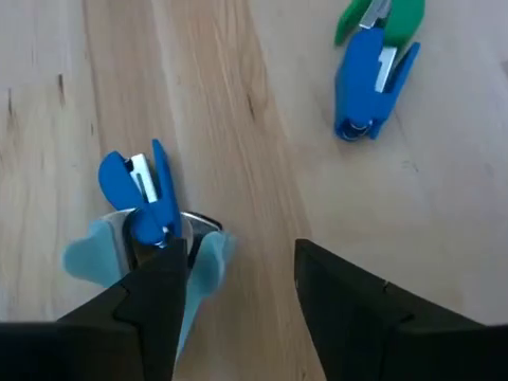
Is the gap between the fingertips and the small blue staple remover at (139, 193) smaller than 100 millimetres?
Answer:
Yep.
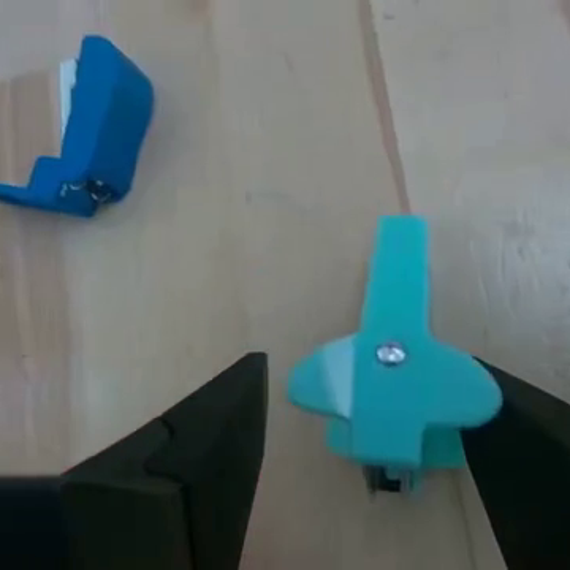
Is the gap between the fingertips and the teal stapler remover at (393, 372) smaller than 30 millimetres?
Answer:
Nope.
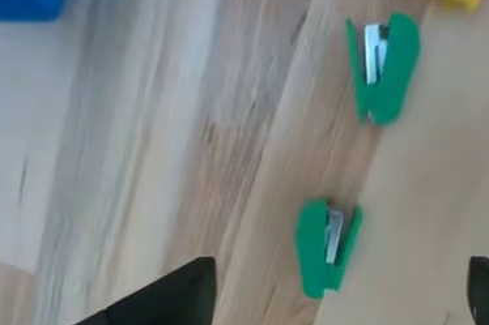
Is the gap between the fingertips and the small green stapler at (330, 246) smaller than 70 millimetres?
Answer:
Yep.
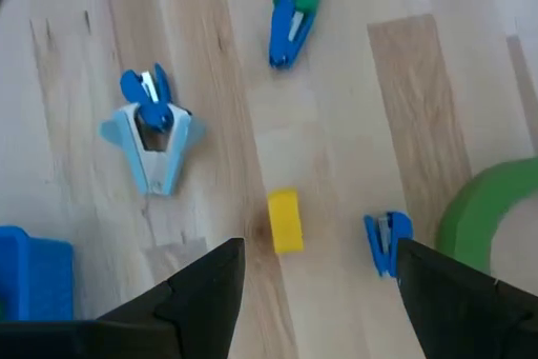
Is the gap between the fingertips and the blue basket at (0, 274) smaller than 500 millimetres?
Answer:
Yep.
